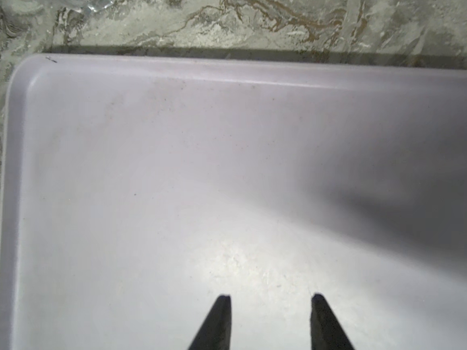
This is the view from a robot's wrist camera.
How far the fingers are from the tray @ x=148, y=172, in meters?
0.132 meters.

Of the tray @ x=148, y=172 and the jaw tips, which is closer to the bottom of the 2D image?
The jaw tips.

